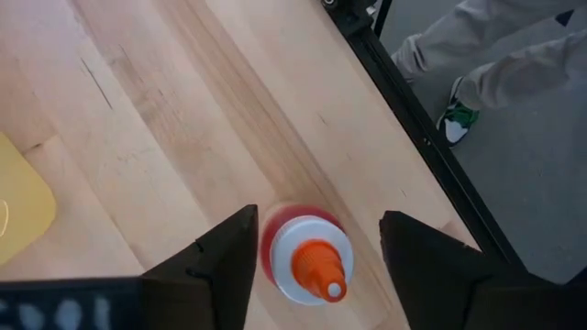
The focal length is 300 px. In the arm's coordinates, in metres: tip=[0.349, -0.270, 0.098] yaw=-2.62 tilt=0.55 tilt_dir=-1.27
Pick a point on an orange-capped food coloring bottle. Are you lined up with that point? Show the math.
Orange-capped food coloring bottle: at (307, 261)
Going straight down, the gripper lands at: (323, 219)
Error right in the picture ~ -0.011 m
Error up in the picture ~ -0.012 m
Picture right, in the arm's axes = (cos(yaw), sin(yaw)) = (cos(-2.62), sin(-2.62)) = (-0.867, -0.498)
Picture up, in the arm's axes = (-sin(yaw), cos(yaw)) = (0.498, -0.867)
Move = error right * picture right + error up * picture up = -0.011 * (-0.867, -0.498) + (-0.012) * (0.498, -0.867) = (0.004, 0.016) m
Goal = tip + move = (0.349, -0.270) + (0.004, 0.016) = (0.353, -0.254) m
Length of the move = sqrt(0.004**2 + 0.016**2) = 0.016 m
Lined up (within 0.02 m)? 0.016 < 0.02, so yes
